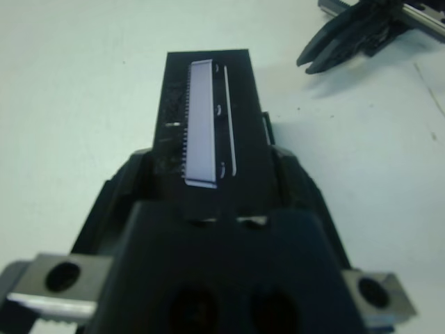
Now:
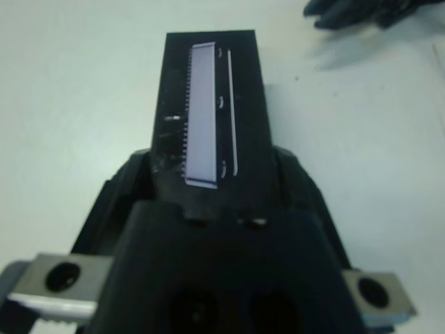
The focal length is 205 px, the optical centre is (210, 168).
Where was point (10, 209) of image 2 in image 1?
hidden
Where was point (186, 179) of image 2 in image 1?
moved
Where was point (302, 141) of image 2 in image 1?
[307, 157]
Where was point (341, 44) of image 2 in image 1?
[332, 76]
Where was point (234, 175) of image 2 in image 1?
moved
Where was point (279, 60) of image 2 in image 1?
[282, 95]
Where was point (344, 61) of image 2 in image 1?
[336, 89]
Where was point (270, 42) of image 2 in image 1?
[273, 81]
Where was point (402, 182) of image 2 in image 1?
[397, 184]
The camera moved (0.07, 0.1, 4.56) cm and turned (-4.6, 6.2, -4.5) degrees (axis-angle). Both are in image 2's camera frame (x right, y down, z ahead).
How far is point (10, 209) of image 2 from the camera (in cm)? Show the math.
Match in image 1: hidden, so can't triangulate
Depth by eye ≈ 16.6 cm
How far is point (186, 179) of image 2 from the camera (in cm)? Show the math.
Match in image 1: it moved, so can't triangulate
Depth by eye ≈ 8.9 cm
